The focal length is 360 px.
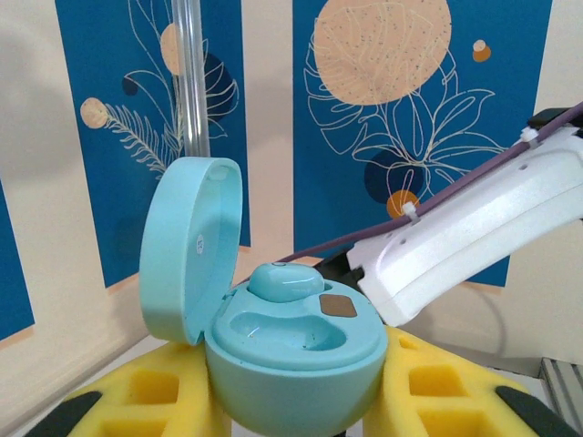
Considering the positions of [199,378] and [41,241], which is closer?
[199,378]

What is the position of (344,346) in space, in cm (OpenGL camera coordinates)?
(1.0, -2.4, -6.7)

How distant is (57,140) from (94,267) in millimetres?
222

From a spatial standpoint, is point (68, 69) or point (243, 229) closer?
point (68, 69)

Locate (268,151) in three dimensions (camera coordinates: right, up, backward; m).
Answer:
(-0.052, 0.140, -0.772)

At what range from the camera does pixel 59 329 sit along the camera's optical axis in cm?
57.8

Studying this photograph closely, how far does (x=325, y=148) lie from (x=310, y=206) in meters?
0.126

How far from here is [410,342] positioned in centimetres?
7.9

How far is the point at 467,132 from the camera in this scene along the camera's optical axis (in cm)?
60.8

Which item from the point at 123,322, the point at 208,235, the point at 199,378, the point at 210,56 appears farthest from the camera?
the point at 210,56

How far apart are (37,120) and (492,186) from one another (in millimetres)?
590

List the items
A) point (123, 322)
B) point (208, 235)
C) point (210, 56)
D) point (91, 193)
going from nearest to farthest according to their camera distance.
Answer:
1. point (208, 235)
2. point (91, 193)
3. point (123, 322)
4. point (210, 56)

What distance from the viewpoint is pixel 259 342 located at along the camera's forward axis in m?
0.066

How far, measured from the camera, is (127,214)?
0.683 m

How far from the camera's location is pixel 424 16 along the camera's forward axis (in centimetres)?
59.6

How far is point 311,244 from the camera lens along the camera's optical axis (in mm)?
784

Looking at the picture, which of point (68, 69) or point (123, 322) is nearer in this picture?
point (68, 69)

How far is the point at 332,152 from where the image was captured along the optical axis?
2.345 feet

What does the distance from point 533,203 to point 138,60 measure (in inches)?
27.26

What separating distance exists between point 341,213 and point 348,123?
0.180 meters

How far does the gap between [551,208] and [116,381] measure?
26.7cm

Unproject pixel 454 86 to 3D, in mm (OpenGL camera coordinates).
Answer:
(273, 219, -601)

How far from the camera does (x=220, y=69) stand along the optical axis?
30.28 inches
